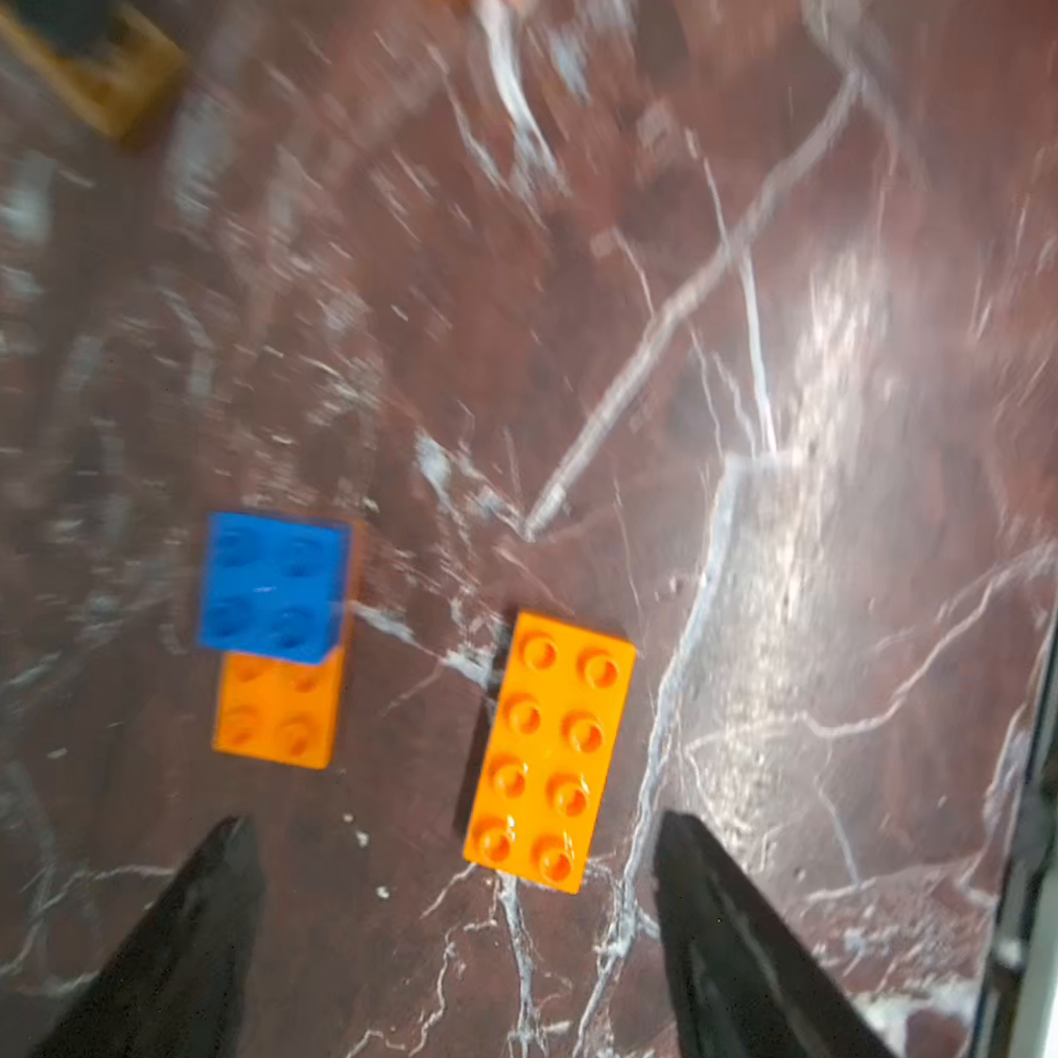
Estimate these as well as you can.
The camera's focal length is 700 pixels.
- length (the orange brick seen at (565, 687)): 6.4 cm.
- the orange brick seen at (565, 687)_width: 3.2 cm.
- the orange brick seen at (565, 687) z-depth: 18.7 cm.
